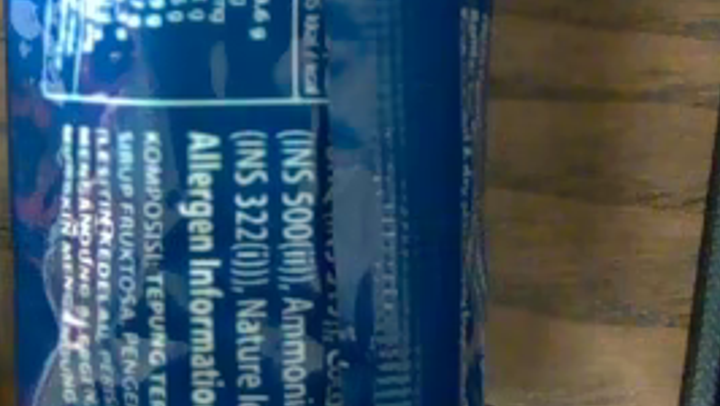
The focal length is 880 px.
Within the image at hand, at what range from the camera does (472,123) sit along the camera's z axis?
0.227ft

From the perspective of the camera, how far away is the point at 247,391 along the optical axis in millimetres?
62

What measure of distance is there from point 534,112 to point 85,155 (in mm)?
63

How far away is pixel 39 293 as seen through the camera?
0.064m

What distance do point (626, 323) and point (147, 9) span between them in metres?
0.078

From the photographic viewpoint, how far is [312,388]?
6.3cm

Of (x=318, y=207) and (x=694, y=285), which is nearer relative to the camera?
(x=318, y=207)

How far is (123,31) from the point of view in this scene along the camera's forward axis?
5.9 cm

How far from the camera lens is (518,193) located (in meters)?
0.109

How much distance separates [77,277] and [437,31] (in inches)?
1.25

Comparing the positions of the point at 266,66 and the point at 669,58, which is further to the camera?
the point at 669,58

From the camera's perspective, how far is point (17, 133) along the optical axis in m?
0.065

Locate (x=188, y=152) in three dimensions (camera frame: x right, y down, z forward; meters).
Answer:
(-0.012, -0.003, 0.059)

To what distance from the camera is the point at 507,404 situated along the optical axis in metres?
0.113

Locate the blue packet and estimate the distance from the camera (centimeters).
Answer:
(250,58), 5.9 centimeters

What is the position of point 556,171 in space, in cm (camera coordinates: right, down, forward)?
(2.3, -0.4, 10.9)

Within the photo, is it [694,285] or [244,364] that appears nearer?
[244,364]
